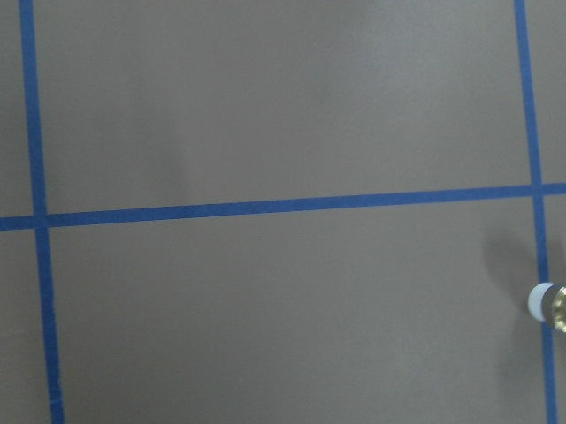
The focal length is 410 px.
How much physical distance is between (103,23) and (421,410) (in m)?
0.400

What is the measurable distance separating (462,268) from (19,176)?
35.8cm

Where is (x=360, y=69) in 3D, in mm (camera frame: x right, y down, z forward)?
(63, -118, 333)

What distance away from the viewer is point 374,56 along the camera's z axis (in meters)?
0.334

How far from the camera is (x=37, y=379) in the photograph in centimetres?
31.1

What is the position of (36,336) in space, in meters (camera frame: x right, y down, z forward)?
(-0.187, 0.094, 0.311)

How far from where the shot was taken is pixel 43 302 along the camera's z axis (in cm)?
31.1

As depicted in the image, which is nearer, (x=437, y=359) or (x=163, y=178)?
(x=163, y=178)

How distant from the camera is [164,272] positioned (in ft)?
1.048

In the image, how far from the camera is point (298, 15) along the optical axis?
329 millimetres

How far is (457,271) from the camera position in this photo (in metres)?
0.341

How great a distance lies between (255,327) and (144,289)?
0.091 metres

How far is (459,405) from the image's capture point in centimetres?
34.2

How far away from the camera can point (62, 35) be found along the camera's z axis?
1.023ft

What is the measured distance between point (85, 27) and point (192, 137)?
0.380ft

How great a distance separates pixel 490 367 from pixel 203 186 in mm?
281

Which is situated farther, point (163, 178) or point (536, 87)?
point (536, 87)

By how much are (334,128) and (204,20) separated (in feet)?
0.435

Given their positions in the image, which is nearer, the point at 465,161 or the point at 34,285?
the point at 34,285

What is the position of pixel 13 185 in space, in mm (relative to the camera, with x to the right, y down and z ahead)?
(-203, -22, 309)

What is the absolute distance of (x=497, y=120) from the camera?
344 millimetres
